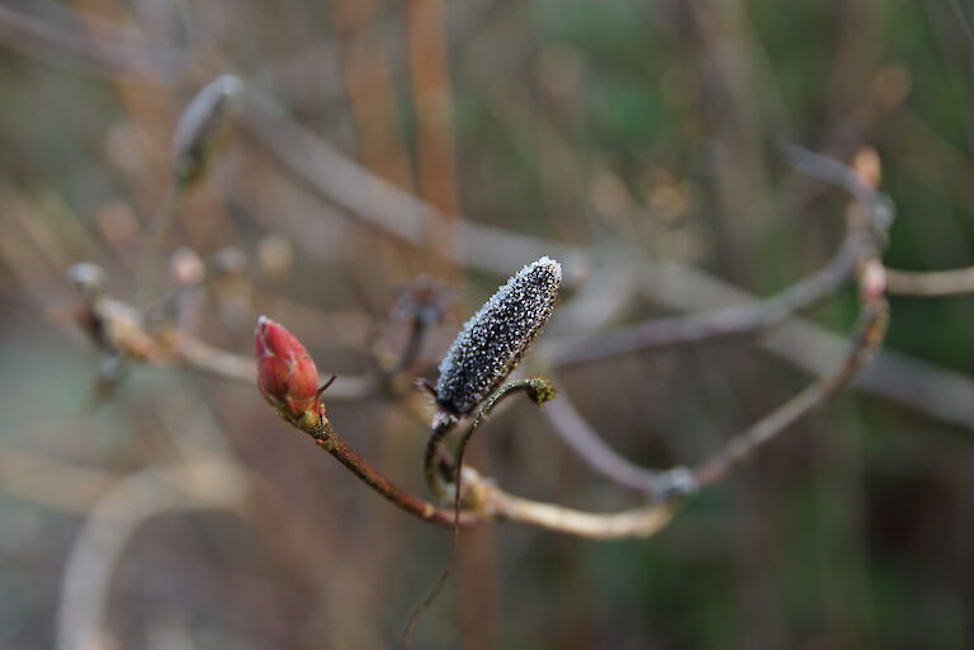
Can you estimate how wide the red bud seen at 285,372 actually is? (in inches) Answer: My estimate is 0.2 inches.
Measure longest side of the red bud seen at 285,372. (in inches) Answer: 0.4 inches or so.
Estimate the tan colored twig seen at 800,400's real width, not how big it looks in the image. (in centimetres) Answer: Around 0.3 centimetres, I'd say.
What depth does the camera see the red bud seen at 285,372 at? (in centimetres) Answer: Around 13.1 centimetres.
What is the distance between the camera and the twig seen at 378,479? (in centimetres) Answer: Roughly 13.9 centimetres.
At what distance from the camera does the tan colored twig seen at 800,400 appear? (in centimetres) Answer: I'd estimate 18.6 centimetres.
